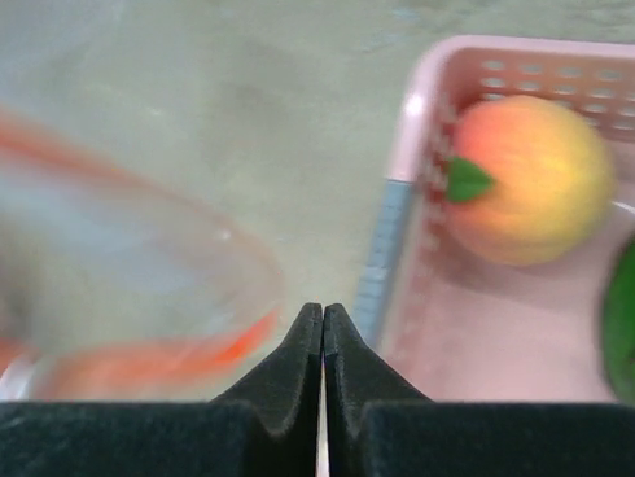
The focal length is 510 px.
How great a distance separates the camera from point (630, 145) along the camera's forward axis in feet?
0.83

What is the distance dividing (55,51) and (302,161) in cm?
24.5

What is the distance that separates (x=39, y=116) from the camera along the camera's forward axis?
0.41 m

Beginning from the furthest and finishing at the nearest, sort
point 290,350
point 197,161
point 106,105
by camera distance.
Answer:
point 106,105, point 197,161, point 290,350

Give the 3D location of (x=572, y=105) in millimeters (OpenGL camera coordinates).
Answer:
(115, 60, -230)

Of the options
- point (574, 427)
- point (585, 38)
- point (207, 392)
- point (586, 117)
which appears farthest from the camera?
point (207, 392)

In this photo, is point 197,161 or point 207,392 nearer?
point 207,392

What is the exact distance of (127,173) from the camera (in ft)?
1.22

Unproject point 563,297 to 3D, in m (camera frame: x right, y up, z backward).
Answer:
(0.126, -0.030, -0.256)

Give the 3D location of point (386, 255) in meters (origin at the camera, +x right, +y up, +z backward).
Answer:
(0.028, -0.007, -0.209)

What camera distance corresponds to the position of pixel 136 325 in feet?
1.15

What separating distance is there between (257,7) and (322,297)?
202mm

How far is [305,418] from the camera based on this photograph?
0.07 m

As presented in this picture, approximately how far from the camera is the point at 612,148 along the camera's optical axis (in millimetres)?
258

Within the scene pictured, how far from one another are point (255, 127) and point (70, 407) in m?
0.32

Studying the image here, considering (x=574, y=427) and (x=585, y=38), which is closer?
(x=574, y=427)

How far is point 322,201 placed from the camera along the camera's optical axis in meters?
0.31

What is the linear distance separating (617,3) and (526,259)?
156 mm

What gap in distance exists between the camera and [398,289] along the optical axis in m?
0.23

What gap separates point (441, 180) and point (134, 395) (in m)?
0.25

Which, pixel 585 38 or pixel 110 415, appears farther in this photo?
pixel 585 38

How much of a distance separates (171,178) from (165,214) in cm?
2.6

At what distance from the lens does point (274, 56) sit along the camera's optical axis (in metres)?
0.34
